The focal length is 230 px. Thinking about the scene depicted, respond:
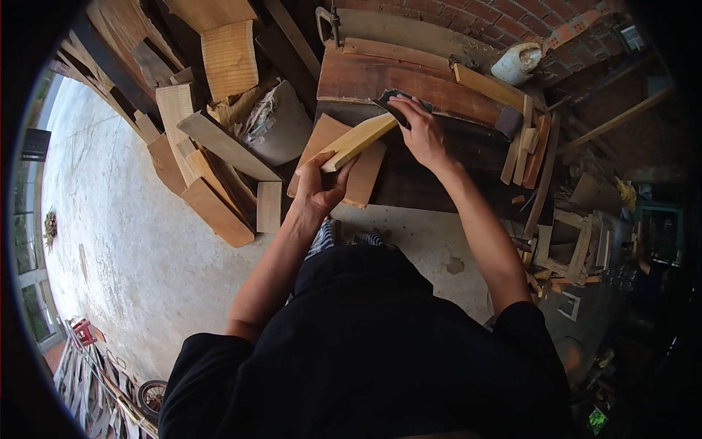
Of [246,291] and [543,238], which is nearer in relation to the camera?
[246,291]

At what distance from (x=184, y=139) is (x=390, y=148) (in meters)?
0.92

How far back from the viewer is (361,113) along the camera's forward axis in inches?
21.73

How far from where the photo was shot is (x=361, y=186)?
0.55m

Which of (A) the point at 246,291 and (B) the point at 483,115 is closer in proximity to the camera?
(A) the point at 246,291

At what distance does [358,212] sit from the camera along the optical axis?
4.295ft

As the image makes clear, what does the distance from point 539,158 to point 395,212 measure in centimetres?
87.8

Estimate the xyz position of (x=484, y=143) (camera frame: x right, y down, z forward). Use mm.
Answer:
(391, -238, 582)

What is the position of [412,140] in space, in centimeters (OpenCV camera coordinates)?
(8.7, -13.0, 33.9)

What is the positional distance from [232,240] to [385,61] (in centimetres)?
116.9

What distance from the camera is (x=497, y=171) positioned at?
597 mm

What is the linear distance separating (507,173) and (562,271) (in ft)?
4.13

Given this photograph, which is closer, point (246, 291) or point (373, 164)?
point (246, 291)

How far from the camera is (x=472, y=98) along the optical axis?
560 millimetres

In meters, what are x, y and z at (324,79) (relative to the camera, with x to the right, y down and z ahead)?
(-0.092, -0.393, 0.528)

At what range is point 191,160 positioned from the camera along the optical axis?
0.83 m

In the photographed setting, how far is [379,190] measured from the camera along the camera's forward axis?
574 millimetres

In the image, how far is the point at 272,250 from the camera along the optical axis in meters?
0.31

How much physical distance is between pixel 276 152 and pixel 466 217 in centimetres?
88.5

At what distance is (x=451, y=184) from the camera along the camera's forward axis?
1.080ft

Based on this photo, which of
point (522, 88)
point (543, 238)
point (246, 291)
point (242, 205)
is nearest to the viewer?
point (246, 291)

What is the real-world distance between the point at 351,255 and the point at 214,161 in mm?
903

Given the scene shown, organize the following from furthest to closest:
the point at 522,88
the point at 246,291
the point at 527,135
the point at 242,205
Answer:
the point at 242,205 → the point at 522,88 → the point at 527,135 → the point at 246,291
